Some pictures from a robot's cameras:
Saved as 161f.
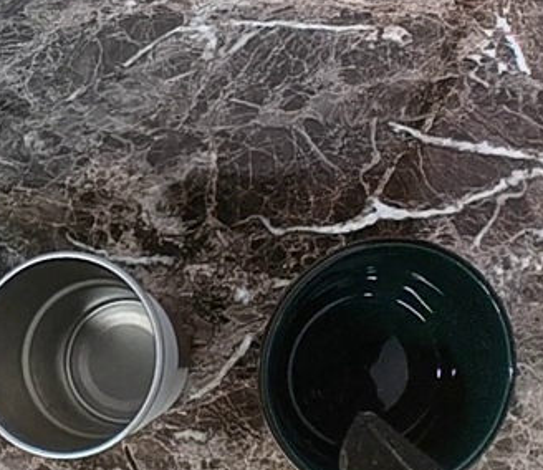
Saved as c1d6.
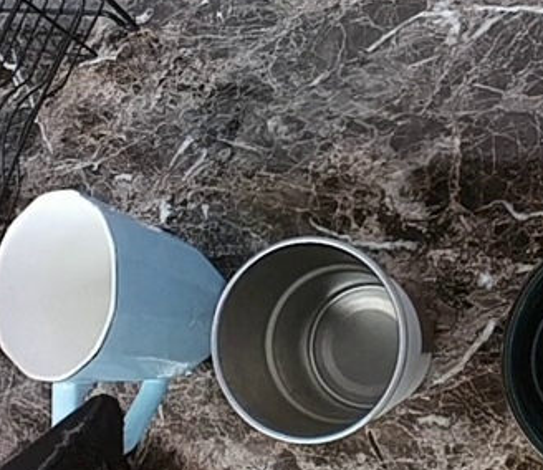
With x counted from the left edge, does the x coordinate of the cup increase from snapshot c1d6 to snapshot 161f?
no
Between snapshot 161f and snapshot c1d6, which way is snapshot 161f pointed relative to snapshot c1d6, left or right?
right
